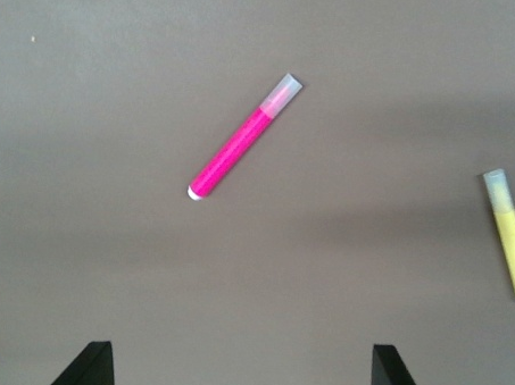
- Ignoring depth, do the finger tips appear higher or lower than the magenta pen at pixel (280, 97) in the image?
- Lower.
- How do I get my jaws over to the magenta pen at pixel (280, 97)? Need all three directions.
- 1.5 cm right, then 11.5 cm up, then 20.3 cm forward.
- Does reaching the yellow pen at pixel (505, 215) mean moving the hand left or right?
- Right.
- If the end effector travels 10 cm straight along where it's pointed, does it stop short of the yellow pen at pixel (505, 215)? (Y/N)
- Y.
